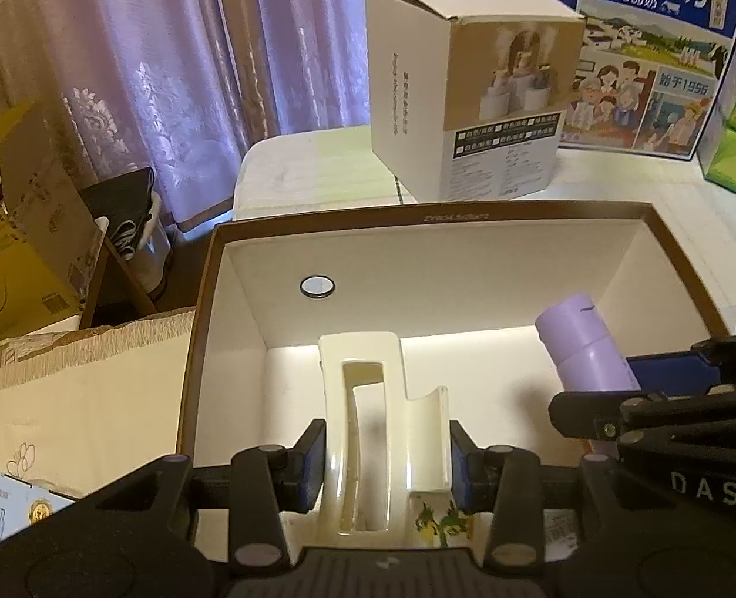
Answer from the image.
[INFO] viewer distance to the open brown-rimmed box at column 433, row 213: 21.9 cm.
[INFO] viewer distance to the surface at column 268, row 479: 8.6 cm.
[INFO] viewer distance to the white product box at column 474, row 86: 28.1 cm.
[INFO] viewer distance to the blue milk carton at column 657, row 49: 33.3 cm.
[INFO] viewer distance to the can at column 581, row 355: 16.4 cm.
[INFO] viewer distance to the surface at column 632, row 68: 35.8 cm.
